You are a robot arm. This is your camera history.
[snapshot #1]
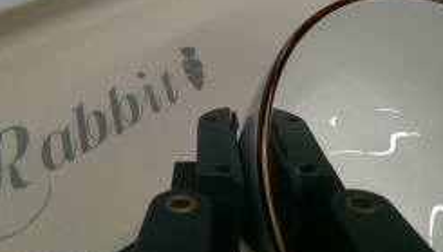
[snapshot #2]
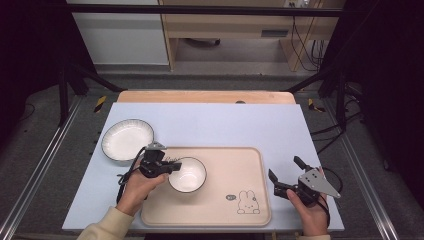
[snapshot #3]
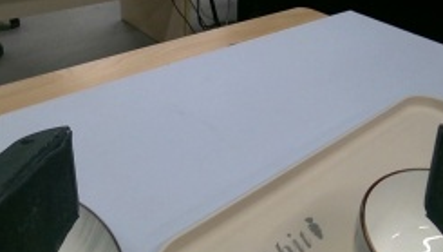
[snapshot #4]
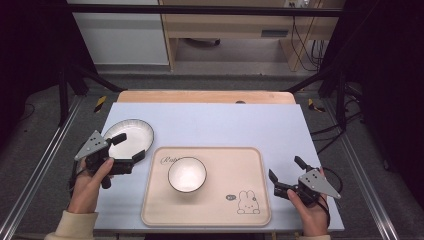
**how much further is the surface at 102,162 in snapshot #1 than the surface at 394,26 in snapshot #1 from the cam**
2.9 cm

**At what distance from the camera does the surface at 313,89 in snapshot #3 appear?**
46.0 cm

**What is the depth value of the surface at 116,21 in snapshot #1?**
15.4 cm

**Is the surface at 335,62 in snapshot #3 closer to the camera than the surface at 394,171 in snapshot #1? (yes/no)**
no

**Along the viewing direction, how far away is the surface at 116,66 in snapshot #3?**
49.8 cm

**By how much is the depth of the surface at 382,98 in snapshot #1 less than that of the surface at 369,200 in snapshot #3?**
11.1 cm

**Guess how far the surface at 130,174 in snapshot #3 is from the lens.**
31.6 cm

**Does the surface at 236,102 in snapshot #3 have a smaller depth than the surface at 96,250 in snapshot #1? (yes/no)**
no

